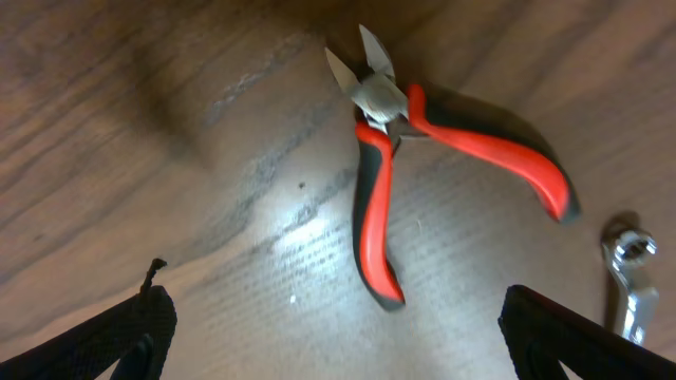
1. Is the surface at (108, 29) less than 20 cm out from the lens?
Yes.
2. The surface at (249, 324) — depth? Report lengths in cm.
15.9
3. How far back from the lens is the surface at (388, 201)? Report lengths in cm.
12.2
4. Compare the surface at (82, 16) with the surface at (269, 347): which one is closer to the camera?
surface at (82, 16)
5. Need to know the nearer one: the surface at (282, 288) or the surface at (223, 54).
surface at (223, 54)
6. What's the spatial distance between the surface at (223, 54) and the surface at (282, 288)? Report lengths in cm.
9.7
